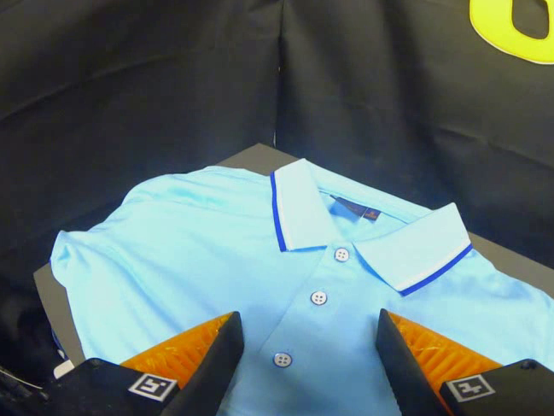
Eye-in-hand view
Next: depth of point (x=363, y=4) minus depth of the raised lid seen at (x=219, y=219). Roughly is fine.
The camera can't see the raised lid from here.
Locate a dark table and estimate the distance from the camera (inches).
(x=516, y=266), 7 inches
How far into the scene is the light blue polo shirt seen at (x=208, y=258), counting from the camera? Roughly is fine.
8 inches
